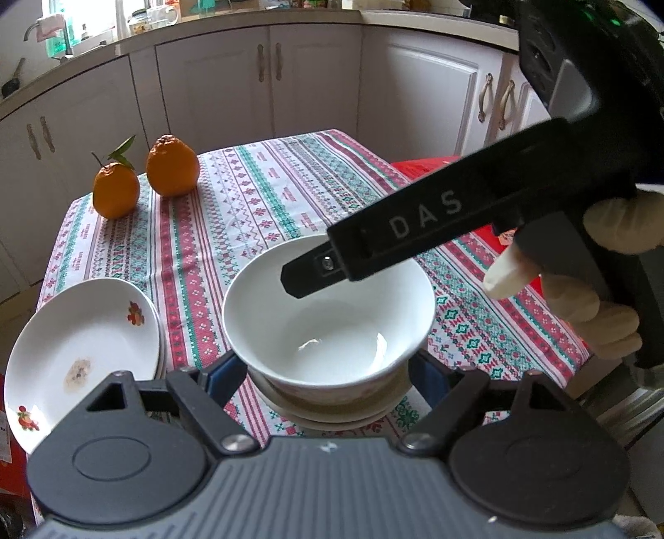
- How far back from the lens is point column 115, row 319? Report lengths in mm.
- 237mm.
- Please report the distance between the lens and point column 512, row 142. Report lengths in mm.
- 61mm.
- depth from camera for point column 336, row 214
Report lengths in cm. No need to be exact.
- 38cm.
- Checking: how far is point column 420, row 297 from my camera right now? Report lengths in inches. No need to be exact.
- 6in.
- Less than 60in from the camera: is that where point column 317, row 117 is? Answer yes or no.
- Yes.
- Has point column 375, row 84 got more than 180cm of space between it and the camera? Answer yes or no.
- No.
